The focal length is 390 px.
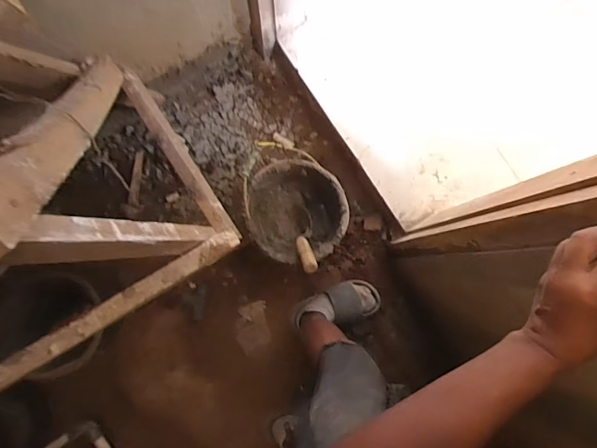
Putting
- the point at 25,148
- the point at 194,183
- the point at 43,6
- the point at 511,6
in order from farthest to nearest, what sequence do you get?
the point at 511,6 > the point at 194,183 > the point at 43,6 > the point at 25,148

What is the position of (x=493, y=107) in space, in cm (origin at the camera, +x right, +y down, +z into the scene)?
(63.7, -37.8, 122.1)

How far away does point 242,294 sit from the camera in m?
1.21

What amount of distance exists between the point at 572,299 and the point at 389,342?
884 mm

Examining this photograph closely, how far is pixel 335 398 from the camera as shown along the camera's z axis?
617 millimetres

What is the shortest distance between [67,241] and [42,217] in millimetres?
87

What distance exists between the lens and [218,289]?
121.9cm

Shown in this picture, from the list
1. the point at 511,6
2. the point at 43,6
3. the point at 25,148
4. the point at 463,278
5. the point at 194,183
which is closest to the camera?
the point at 25,148

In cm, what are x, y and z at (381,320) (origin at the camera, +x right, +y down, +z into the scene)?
(25.6, 29.3, 117.8)

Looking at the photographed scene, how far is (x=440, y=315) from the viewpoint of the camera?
114.2 centimetres

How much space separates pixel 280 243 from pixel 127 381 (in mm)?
613

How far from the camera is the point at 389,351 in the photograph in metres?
1.16

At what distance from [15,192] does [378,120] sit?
3.245 feet

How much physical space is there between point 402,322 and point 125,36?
3.420ft

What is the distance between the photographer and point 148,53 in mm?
1058

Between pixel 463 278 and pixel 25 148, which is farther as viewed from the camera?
pixel 463 278

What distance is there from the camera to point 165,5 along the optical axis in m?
0.93

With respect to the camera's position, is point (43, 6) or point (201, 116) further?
point (201, 116)

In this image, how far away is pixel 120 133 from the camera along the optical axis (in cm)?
123.9

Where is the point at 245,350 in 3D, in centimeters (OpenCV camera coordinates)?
(-15.4, 38.2, 121.3)

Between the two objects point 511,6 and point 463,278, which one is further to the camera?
point 511,6

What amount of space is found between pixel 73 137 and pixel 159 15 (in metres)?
0.53

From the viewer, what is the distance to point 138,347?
1226mm
